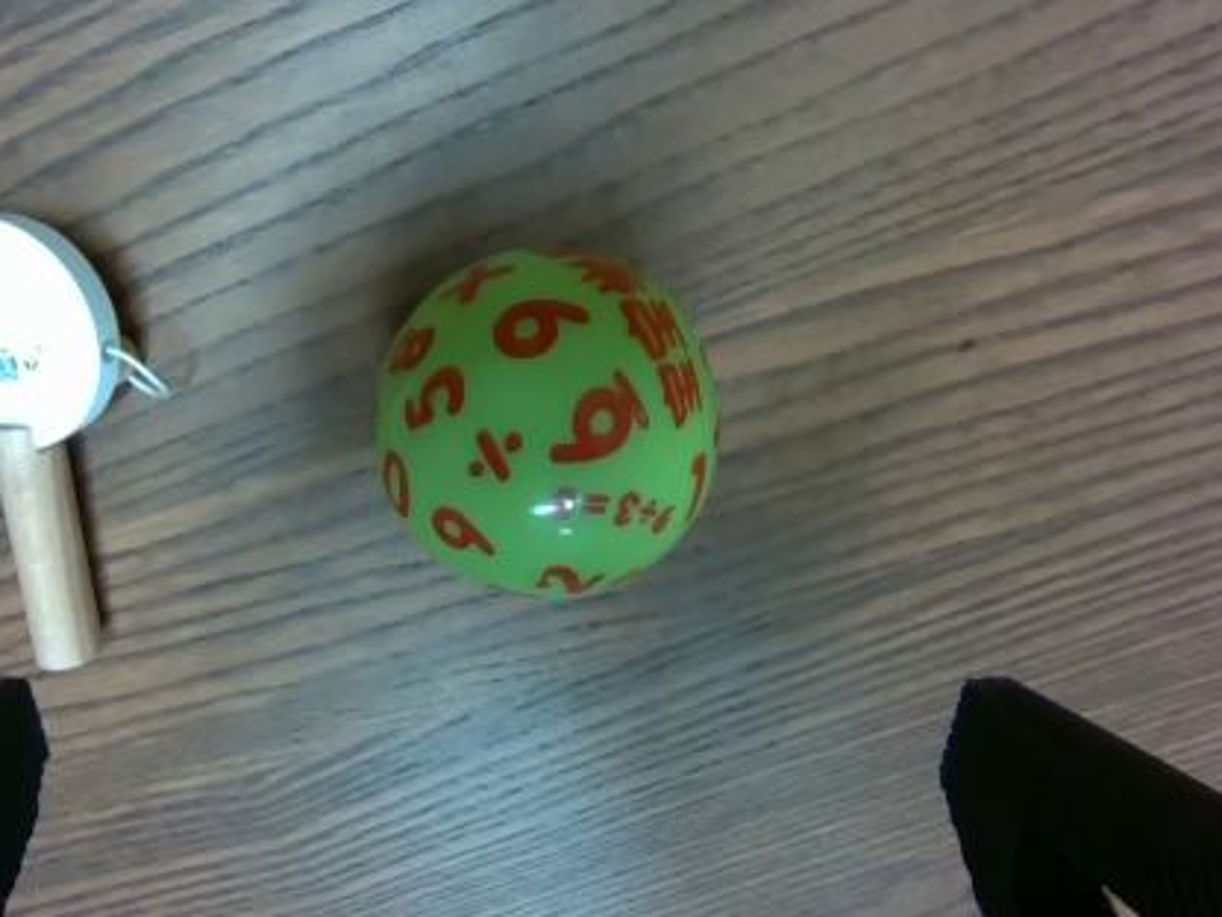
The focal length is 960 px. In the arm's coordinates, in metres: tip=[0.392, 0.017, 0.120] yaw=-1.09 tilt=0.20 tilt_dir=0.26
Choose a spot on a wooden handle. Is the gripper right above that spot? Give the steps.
Wooden handle: at (33, 471)
Spot straight below the gripper: (463, 506)
Offset right in the picture ~ -0.091 m
Offset up in the picture ~ -0.011 m, ignoring height (the point only appears above the landing spot because of the viewpoint)
Picture right, in the arm's axes = (cos(yaw), sin(yaw)) = (cos(-1.09), sin(-1.09)) = (0.462, -0.887)
Picture up, in the arm's axes = (-sin(yaw), cos(yaw)) = (0.887, 0.462)
Move = offset right * picture right + offset up * picture up = -0.091 * (0.462, -0.887) + (-0.011) * (0.887, 0.462) = (-0.052, 0.076) m
Target = tip + move = (0.392, 0.017) + (-0.052, 0.076) = (0.340, 0.093) m
Distance to move = sqrt((-0.052)**2 + 0.076**2) = 0.092 m
Lined up (within 0.02 m)? 0.092 >= 0.02, so no
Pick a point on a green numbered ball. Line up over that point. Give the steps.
Green numbered ball: at (550, 389)
Spot straight below the gripper: (463, 506)
Offset right in the picture ~ 0.015 m
Offset up in the picture ~ 0.019 m
Picture right, in the arm's axes = (cos(yaw), sin(yaw)) = (cos(-1.09), sin(-1.09)) = (0.462, -0.887)
Picture up, in the arm's axes = (-sin(yaw), cos(yaw)) = (0.887, 0.462)
Move = offset right * picture right + offset up * picture up = 0.015 * (0.462, -0.887) + 0.019 * (0.887, 0.462) = (0.024, -0.005) m
Target = tip + move = (0.392, 0.017) + (0.024, -0.005) = (0.416, 0.012) m
Distance to move = sqrt(0.024**2 + (-0.005)**2) = 0.025 m
Lined up to begin with (within 0.02 m)? 0.025 >= 0.02, so no
